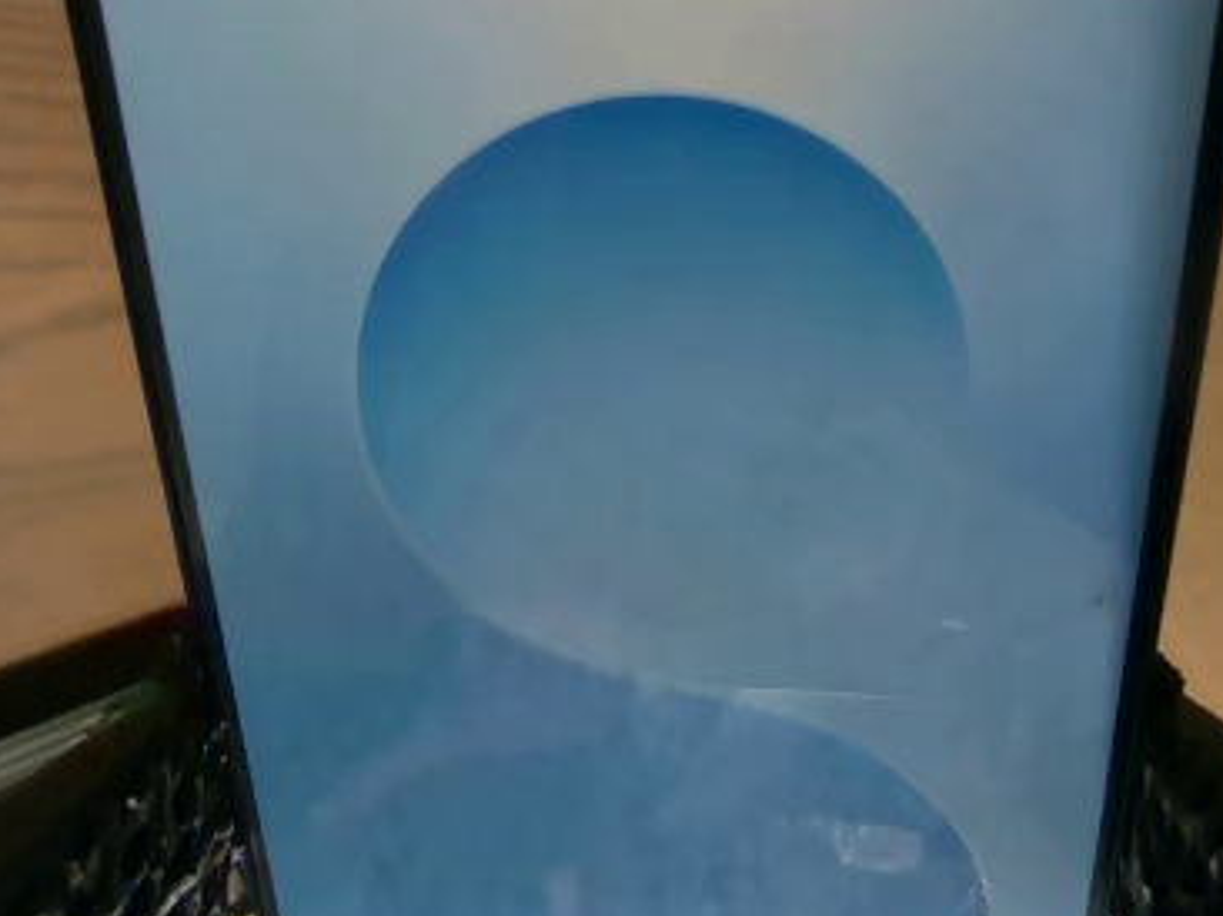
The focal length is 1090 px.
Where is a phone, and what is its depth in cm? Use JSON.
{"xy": [663, 85], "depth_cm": 7.3}
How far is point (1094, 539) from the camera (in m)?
0.083
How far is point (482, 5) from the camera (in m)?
0.071
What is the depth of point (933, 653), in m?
0.086
